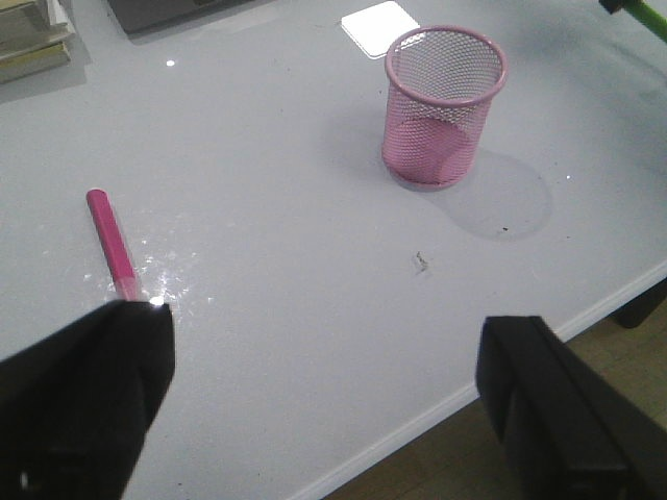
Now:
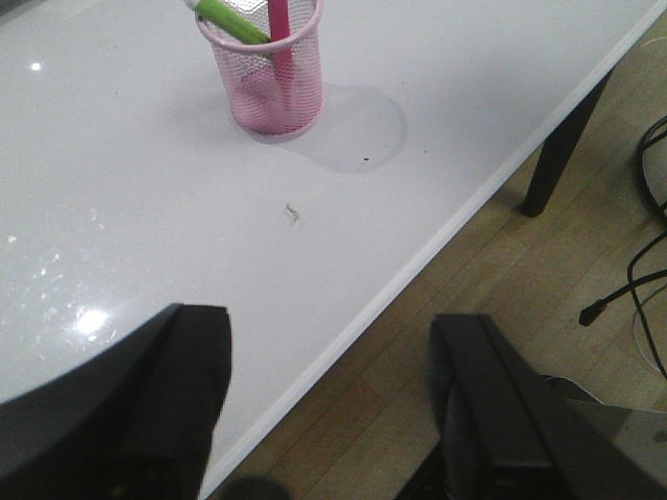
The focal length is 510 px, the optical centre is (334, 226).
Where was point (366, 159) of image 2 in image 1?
[505, 229]
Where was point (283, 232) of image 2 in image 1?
[408, 279]
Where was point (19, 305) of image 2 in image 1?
[153, 280]
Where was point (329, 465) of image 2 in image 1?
out of view
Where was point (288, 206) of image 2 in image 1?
[418, 254]
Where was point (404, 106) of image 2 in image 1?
[554, 186]
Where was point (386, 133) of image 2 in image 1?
[530, 208]
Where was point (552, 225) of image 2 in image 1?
[646, 342]
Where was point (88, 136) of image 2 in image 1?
[246, 143]
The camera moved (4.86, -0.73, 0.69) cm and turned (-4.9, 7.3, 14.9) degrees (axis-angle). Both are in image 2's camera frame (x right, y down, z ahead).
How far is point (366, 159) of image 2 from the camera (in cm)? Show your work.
Same point in image 1: (505, 229)
Lens distortion: small
With the camera's turn undone = (505, 229) rotated by (4.9, -7.3, -14.9) degrees = (426, 152)
Shift in x = 426 - 366 = 60 px
Pixels from centre = 426 - 334 = 92 px
Depth = (focal length * move right - pixels from centre * move ahead) / shift = (510 * 4.86 - 92 * 0.69) / 60 = (2478.6 - 63.48) / 60 = 2415.12 / 60 = 40.3 cm
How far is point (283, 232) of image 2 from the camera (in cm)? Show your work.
Same point in image 1: (408, 279)
Lens distortion: small
With the camera's turn undone = (408, 279) rotated by (4.9, -7.3, -14.9) degrees = (348, 223)
Shift in x = 348 - 283 = 65 px
Pixels from centre = 348 - 334 = 14 px
Depth = (focal length * move right - pixels from centre * move ahead) / shift = (510 * 4.86 - 14 * 0.69) / 65 = (2478.6 - 9.66) / 65 = 2468.94 / 65 = 38.0 cm
